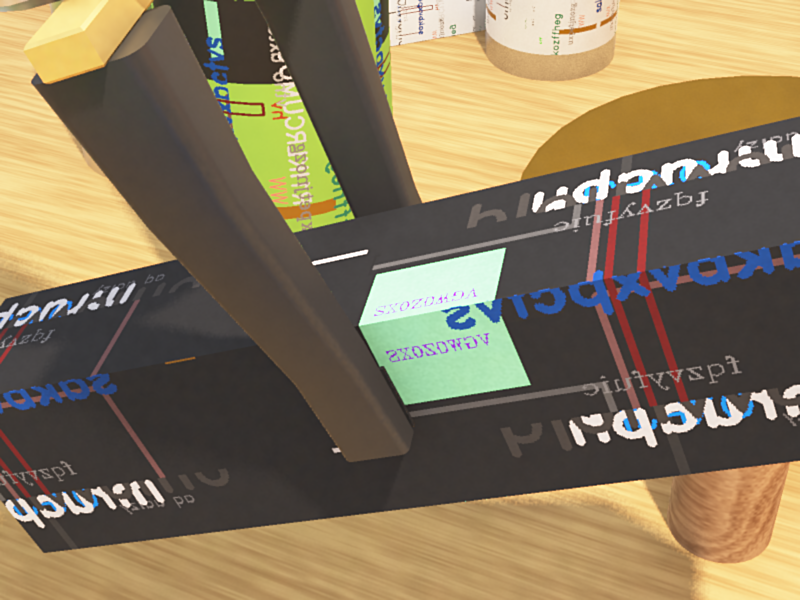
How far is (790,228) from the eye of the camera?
185 mm

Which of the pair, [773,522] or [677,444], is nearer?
[677,444]

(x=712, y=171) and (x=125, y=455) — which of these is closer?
(x=712, y=171)

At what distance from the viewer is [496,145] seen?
0.56 m

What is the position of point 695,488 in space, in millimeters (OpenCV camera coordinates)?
(88, 56, 351)

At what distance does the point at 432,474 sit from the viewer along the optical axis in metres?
0.23

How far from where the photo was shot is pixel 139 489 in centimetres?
25.3

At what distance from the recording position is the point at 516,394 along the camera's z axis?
0.701ft

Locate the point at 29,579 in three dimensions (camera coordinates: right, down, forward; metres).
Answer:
(-0.115, 0.087, 0.366)

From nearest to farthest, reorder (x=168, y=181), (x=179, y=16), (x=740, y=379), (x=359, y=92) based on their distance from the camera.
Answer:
(x=168, y=181), (x=740, y=379), (x=359, y=92), (x=179, y=16)

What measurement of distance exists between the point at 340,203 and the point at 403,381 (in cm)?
18.1

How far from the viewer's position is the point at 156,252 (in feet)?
1.65

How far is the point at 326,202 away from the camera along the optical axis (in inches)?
15.28

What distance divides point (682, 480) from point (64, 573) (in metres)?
0.19

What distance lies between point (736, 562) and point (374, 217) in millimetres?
191

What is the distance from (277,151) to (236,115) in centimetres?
1.7

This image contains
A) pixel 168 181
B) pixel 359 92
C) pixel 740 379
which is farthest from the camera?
pixel 359 92

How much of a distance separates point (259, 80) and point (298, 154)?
29mm

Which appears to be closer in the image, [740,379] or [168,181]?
[168,181]

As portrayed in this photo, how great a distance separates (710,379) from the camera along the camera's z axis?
0.20 m

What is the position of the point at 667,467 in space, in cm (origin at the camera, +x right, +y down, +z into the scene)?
(5.0, 3.1, 21.8)

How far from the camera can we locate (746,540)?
0.36 meters

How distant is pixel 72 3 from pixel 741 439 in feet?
0.44
